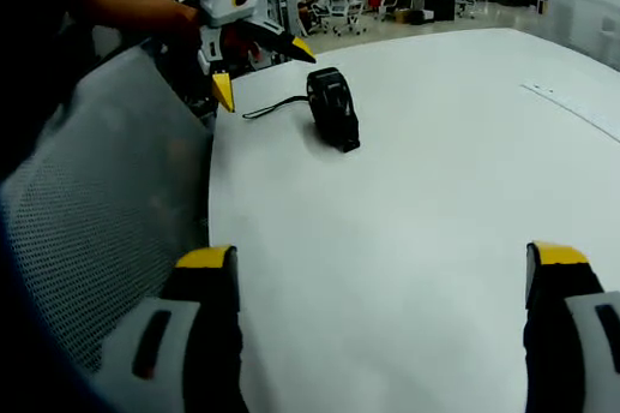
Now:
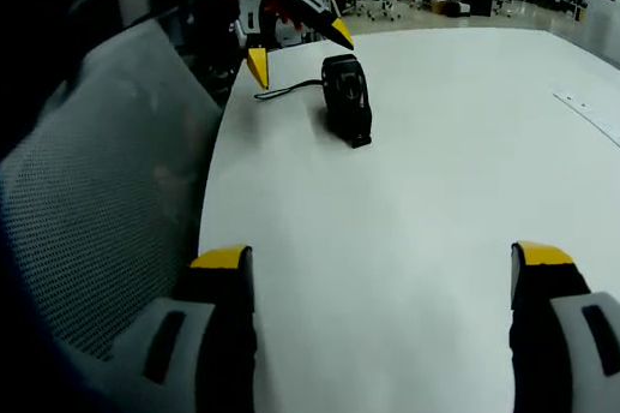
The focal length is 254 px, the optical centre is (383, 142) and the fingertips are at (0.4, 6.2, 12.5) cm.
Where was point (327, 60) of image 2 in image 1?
[312, 74]
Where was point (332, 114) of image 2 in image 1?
[320, 125]
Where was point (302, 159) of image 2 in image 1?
[297, 167]
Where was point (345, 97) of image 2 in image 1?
[333, 107]
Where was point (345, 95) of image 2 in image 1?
[333, 104]
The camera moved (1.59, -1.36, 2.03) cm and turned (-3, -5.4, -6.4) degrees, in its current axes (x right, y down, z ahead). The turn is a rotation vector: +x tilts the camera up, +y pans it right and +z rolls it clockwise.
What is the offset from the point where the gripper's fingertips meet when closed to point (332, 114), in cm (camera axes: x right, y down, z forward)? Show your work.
Match in image 1: (320, 125)
Lens distortion: too large to triangulate
Estimated depth ~ 30.7 cm
Right of the camera ~ -6.3 cm
Down from the camera ~ -3.5 cm
From the fingertips = (right, down, depth) - fingertips = (-6.3, -3.5, 30.7) - (0.4, 6.2, 12.5) = (-6.7, -9.7, 18.2) cm
Would closing now pinch that exact spot? no
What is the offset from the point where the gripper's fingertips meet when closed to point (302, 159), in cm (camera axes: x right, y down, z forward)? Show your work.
Match in image 1: (297, 167)
Lens distortion: too large to triangulate
Estimated depth ~ 27.5 cm
Right of the camera ~ -9.1 cm
Down from the camera ~ 1.8 cm
From the fingertips = (right, down, depth) - fingertips = (-9.1, 1.8, 27.5) - (0.4, 6.2, 12.5) = (-9.5, -4.4, 15.0) cm
Would closing now pinch that exact spot? no
